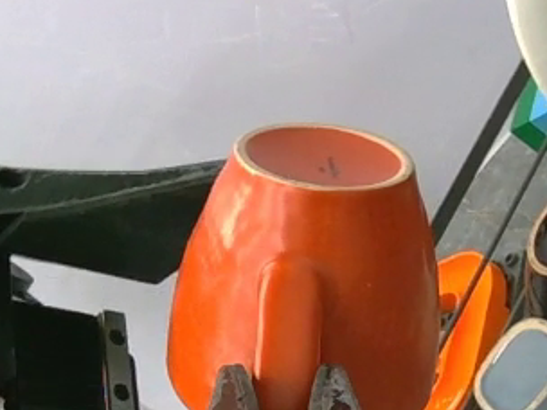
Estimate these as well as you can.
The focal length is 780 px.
Depth-wise, the point at [135, 105] exceeds the point at [373, 232] by 530 mm.
Depth-wise, the point at [153, 211] exceeds the point at [400, 286] by 72 mm.
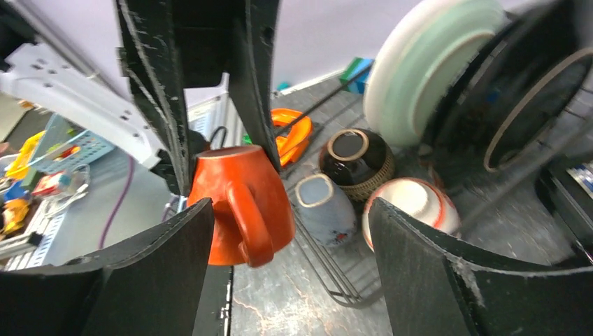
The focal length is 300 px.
Depth-wise, the point at [87, 105] exceeds the point at [592, 210] by 106 mm.
Depth-wise, the point at [131, 135] exceeds the point at [101, 268] by 347 mm.
